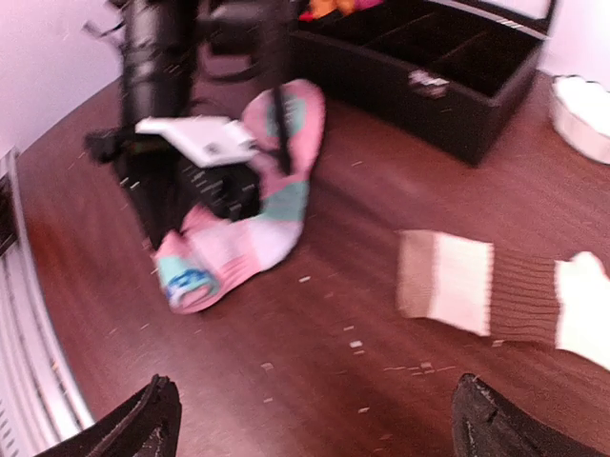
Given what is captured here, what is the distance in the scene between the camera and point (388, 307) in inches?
8.53

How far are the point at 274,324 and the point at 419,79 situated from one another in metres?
0.23

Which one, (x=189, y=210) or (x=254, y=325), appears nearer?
(x=254, y=325)

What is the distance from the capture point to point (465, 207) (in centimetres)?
25.7

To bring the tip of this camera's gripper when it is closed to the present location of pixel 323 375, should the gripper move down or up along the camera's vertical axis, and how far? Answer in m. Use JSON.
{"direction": "down", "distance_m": 0.043}

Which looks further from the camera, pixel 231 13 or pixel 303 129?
pixel 303 129

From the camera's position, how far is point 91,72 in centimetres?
51.1

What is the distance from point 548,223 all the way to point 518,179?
0.06m

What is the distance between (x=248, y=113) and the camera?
33.4 centimetres

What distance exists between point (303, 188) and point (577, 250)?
9.97 inches

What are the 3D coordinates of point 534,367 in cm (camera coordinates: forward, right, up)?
(17.4, 15.7, -9.9)

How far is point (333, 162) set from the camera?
302 millimetres

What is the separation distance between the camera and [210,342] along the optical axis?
8.46 inches

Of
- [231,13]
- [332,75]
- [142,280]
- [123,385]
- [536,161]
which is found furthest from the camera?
[332,75]

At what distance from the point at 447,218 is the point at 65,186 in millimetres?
452

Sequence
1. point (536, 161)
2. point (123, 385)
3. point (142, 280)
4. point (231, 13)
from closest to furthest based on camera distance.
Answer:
point (231, 13)
point (123, 385)
point (142, 280)
point (536, 161)

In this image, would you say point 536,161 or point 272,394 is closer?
point 272,394

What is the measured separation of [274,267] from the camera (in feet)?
0.81

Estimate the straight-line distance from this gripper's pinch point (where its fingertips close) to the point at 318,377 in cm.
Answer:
11.2

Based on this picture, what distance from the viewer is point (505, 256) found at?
223mm

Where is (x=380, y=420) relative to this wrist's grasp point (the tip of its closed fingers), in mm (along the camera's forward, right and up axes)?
(82, 43, -67)

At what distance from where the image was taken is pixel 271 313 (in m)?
0.22

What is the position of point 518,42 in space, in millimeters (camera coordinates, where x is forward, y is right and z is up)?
(325, 282, 249)

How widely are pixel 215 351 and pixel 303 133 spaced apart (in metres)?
0.20

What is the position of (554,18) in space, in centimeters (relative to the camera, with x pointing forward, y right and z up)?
(28.0, 32.5, 27.6)

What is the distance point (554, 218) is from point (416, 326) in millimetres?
173

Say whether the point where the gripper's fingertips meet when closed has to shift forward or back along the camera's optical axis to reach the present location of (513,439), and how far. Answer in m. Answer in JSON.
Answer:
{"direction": "back", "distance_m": 0.038}
